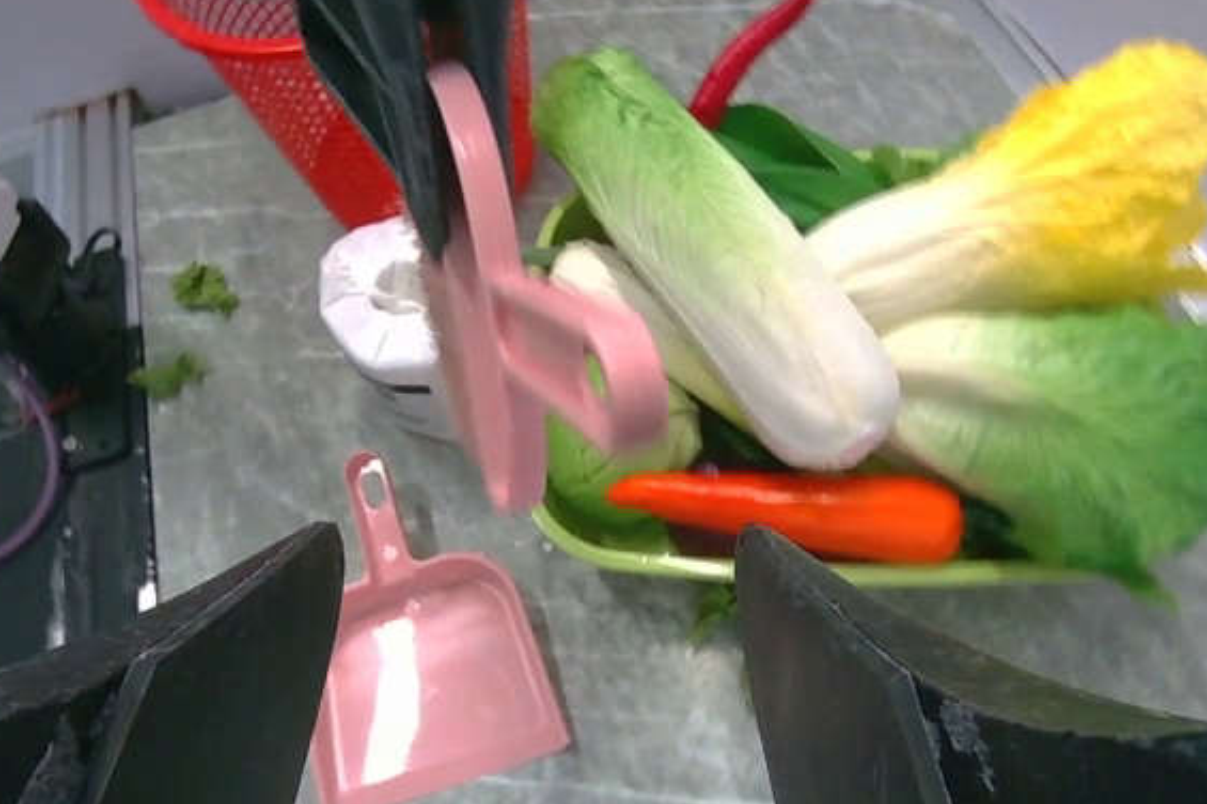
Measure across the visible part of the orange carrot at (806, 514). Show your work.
Actual size ≈ 17.2 cm
Edges: (611, 504), (963, 523)
Size in pixels = √((963 - 611)² + (523 - 504)²) = 353 px
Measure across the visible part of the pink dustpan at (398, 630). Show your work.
Actual size ≈ 19.6 cm
Edges: (346, 474), (450, 786)
Size in pixels = √((450 - 346)² + (786 - 474)²) = 329 px
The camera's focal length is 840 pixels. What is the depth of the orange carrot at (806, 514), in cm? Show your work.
Depth = focal length · actual size / size in pixels = 840 · 17.2 / 353 = 40.9 cm
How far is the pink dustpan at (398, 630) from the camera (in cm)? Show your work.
Depth = focal length · actual size / size in pixels = 840 · 19.6 / 329 = 50.0 cm
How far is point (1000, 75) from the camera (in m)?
0.65
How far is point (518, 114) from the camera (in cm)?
60.4
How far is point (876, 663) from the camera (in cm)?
8.4
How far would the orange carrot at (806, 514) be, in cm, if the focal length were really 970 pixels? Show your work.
Depth = focal length · actual size / size in pixels = 970 · 17.2 / 353 = 47.3 cm
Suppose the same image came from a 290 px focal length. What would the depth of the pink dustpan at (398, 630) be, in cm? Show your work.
Depth = focal length · actual size / size in pixels = 290 · 19.6 / 329 = 17.3 cm
